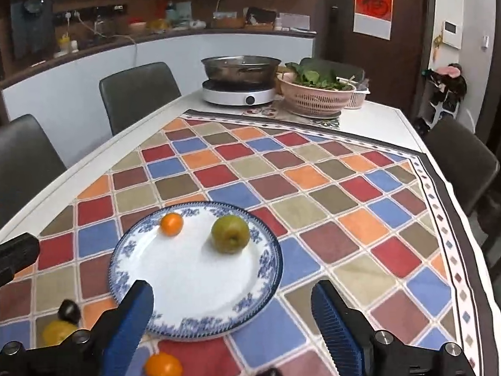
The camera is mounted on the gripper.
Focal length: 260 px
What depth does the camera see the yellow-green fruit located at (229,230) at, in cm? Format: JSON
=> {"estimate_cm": 31.9}
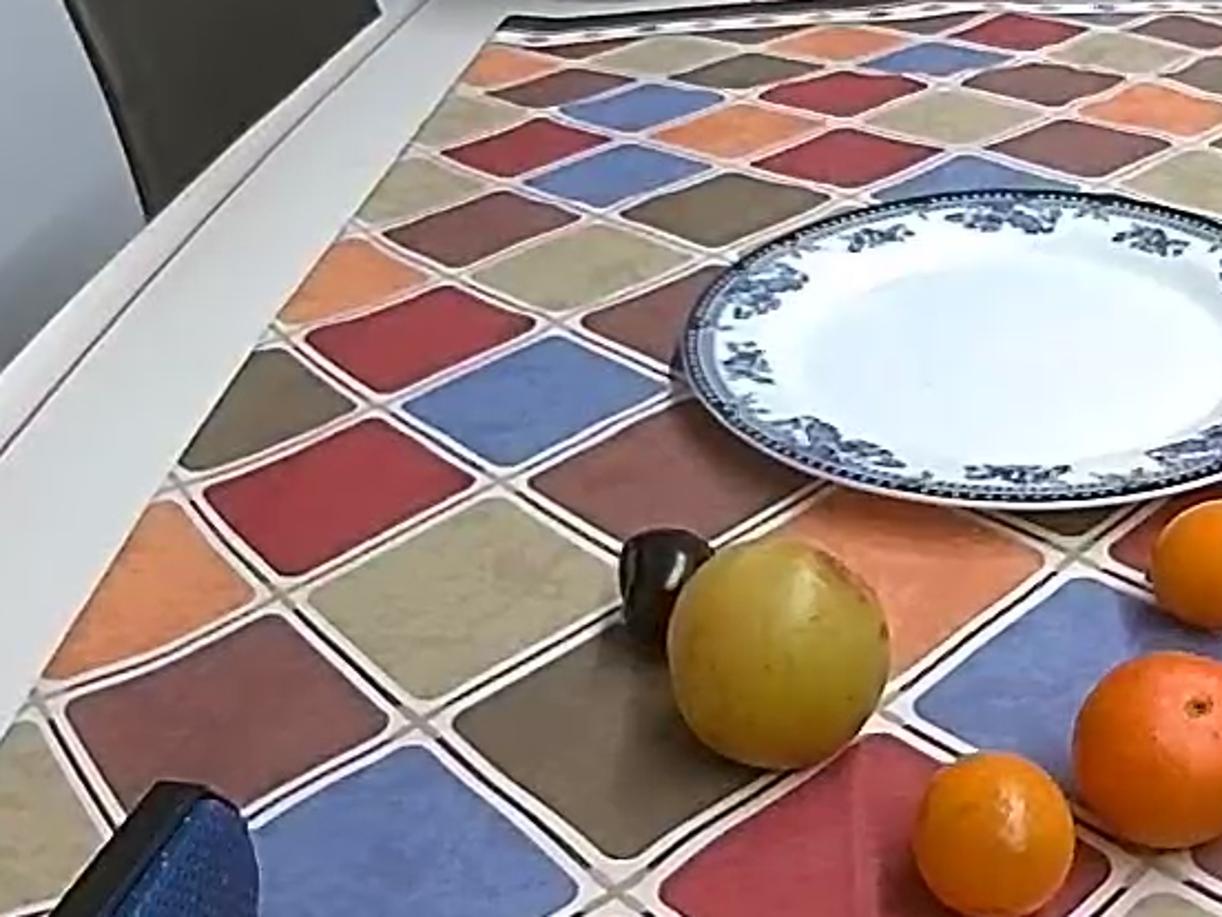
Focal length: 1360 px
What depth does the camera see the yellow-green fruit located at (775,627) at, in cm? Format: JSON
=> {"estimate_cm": 27.7}
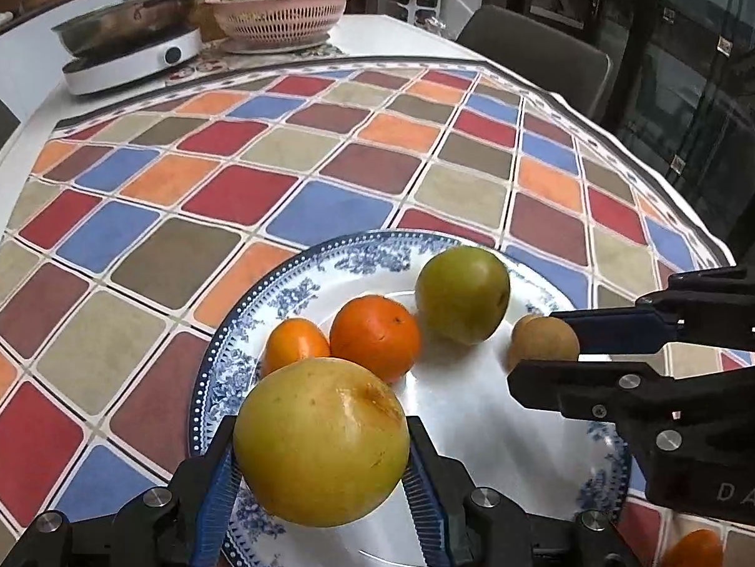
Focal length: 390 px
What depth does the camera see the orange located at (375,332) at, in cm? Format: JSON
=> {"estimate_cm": 15.9}
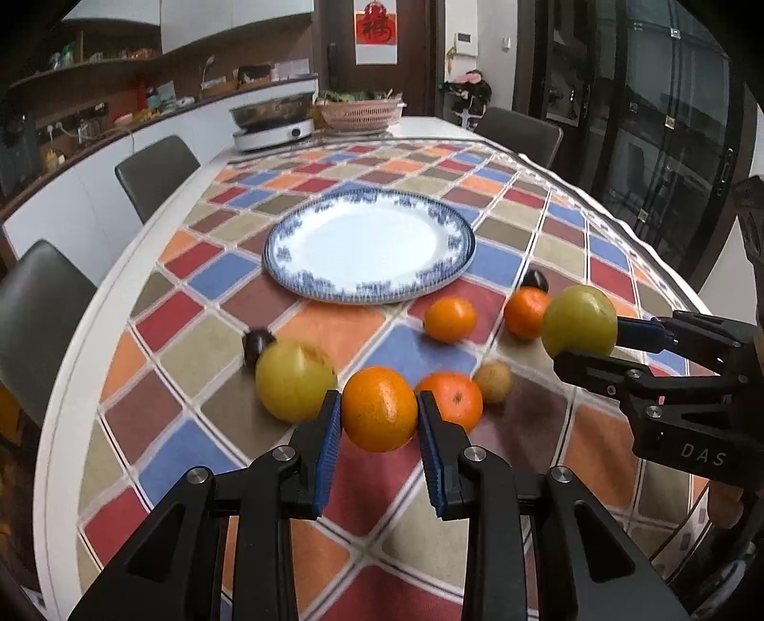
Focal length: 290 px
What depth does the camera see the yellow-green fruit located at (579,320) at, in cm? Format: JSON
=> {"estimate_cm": 12.8}
